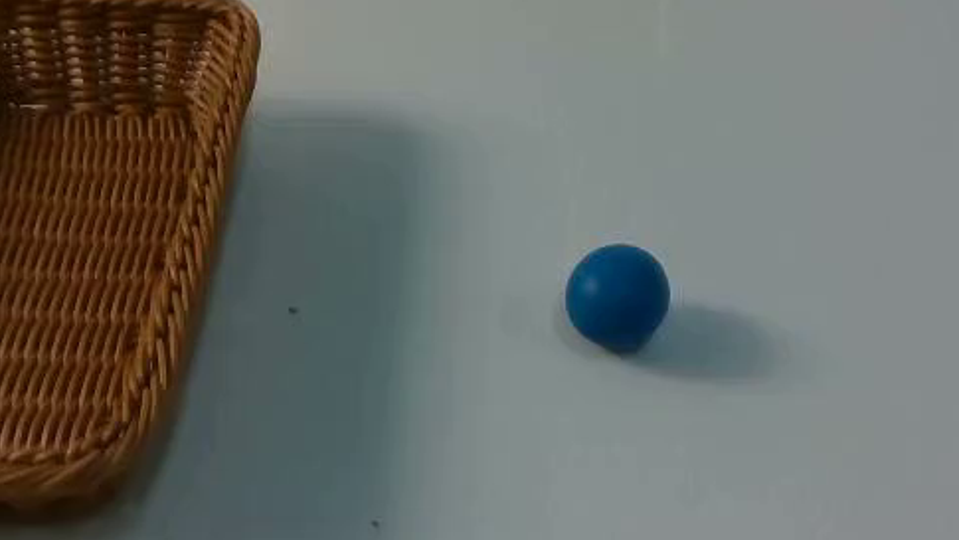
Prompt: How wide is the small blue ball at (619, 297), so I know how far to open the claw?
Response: Approximately 1.7 in.

